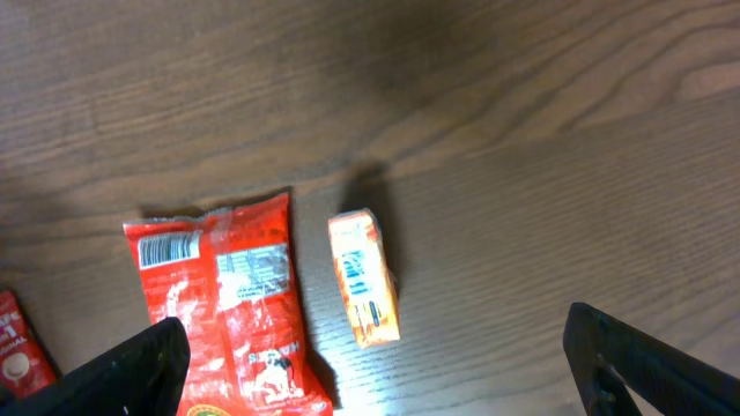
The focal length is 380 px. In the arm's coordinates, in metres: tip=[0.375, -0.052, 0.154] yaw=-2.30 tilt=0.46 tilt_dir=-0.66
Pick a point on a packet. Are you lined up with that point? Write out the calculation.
Packet: at (361, 269)
Where the gripper would land: (374, 275)
Offset right in the picture ≈ -0.007 m
Offset up in the picture ≈ 0.003 m
Picture right, in the arm's axes = (cos(yaw), sin(yaw)) = (cos(-2.30), sin(-2.30)) = (-0.666, -0.746)
Picture up, in the arm's axes = (-sin(yaw), cos(yaw)) = (0.746, -0.666)
Move = offset right × picture right + offset up × picture up = -0.007 × (-0.666, -0.746) + 0.003 × (0.746, -0.666) = (0.007, 0.003) m
Target = tip + move = (0.375, -0.052) + (0.007, 0.003) = (0.382, -0.049) m
Length of the move = √(0.007² + 0.003²) = 0.008 m
Lined up (within 0.02 m)? 0.008 < 0.02, so yes
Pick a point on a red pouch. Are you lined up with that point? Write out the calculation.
Red pouch: at (212, 259)
Where the gripper would land: (374, 275)
Offset right in the picture ≈ -0.100 m
Offset up in the picture ≈ 0.006 m
Picture right, in the arm's axes = (cos(yaw), sin(yaw)) = (cos(-2.30), sin(-2.30)) = (-0.666, -0.746)
Picture up, in the arm's axes = (-sin(yaw), cos(yaw)) = (0.746, -0.666)
Move = offset right × picture right + offset up × picture up = -0.100 × (-0.666, -0.746) + 0.006 × (0.746, -0.666) = (0.071, 0.071) m
Target = tip + move = (0.375, -0.052) + (0.071, 0.071) = (0.446, 0.019) m
Length of the move = √(0.071² + 0.071²) = 0.100 m
Lined up (within 0.02 m)? 0.100 ≥ 0.02, so no
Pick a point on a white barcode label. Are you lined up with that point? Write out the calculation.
White barcode label: at (165, 249)
Where the gripper would land: (374, 275)
Offset right in the picture ≈ -0.132 m
Offset up in the picture ≈ 0.011 m
Picture right, in the arm's axes = (cos(yaw), sin(yaw)) = (cos(-2.30), sin(-2.30)) = (-0.666, -0.746)
Picture up, in the arm's axes = (-sin(yaw), cos(yaw)) = (0.746, -0.666)
Move = offset right × picture right + offset up × picture up = -0.132 × (-0.666, -0.746) + 0.011 × (0.746, -0.666) = (0.096, 0.091) m
Target = tip + move = (0.375, -0.052) + (0.096, 0.091) = (0.471, 0.039) m
Length of the move = √(0.096² + 0.091²) = 0.132 m
Lined up (within 0.02 m)? 0.132 ≥ 0.02, so no
